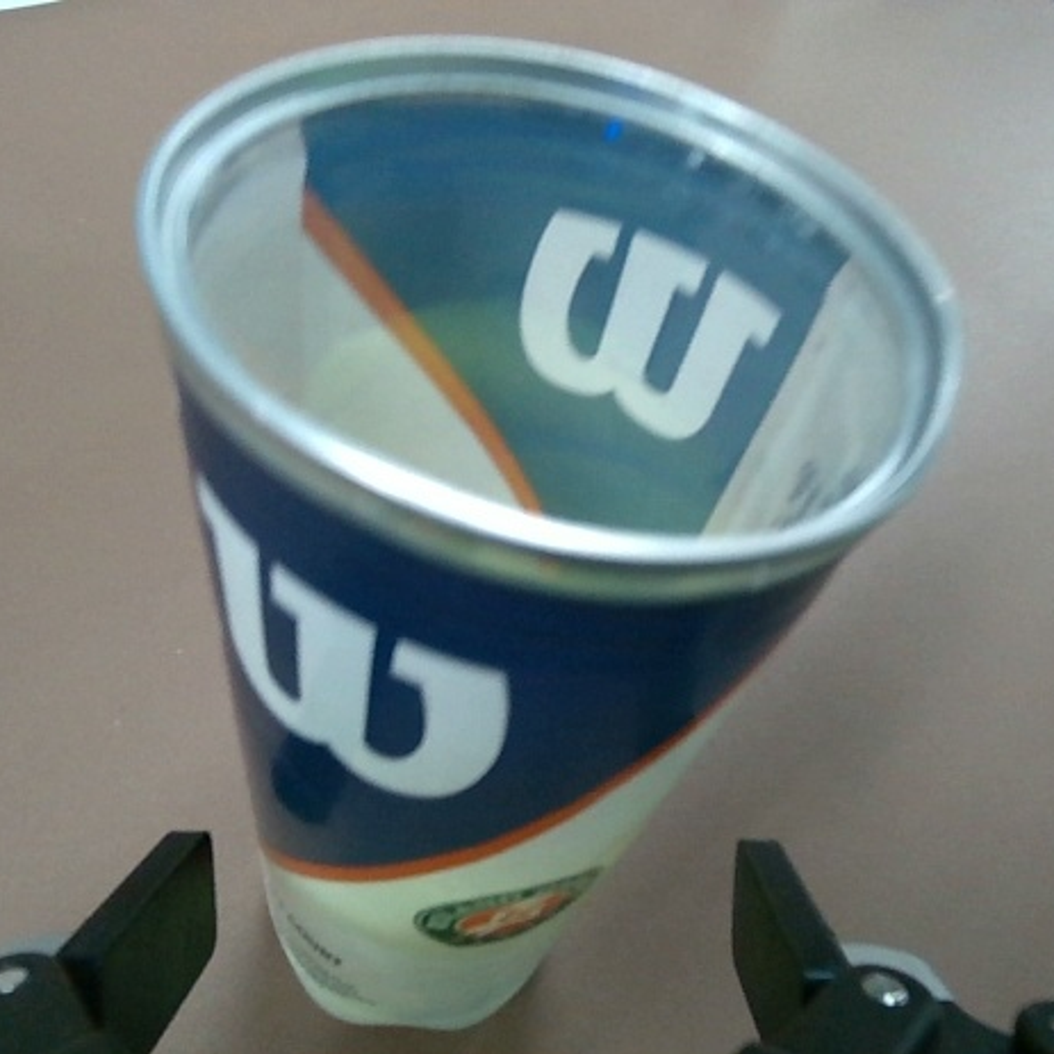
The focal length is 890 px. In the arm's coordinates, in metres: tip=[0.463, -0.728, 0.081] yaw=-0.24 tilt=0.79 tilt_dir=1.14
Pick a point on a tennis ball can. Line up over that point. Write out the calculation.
Tennis ball can: pixel (479, 684)
Going straight down, the gripper lands at: (433, 999)
Offset right in the picture ≈ -0.012 m (measured parallel to the ground, though from here the point appears right of the landing spot)
Offset up in the picture ≈ -0.015 m (measured parallel to the ground, though from here the point appears above the landing spot)
Picture right, in the arm's axes = (cos(yaw), sin(yaw)) = (cos(-0.24), sin(-0.24)) = (0.971, -0.238)
Picture up, in the arm's axes = (-sin(yaw), cos(yaw)) = (0.238, 0.971)
Move = offset right × picture right + offset up × picture up = -0.012 × (0.971, -0.238) + (-0.015) × (0.238, 0.971) = (-0.015, -0.012) m
Target = tip + move = (0.463, -0.728) + (-0.015, -0.012) = (0.448, -0.740) m
Length of the move = √((-0.015)² + (-0.012)²) = 0.019 m
Lined up before the move (within 0.02 m)? 0.019 < 0.02, so yes
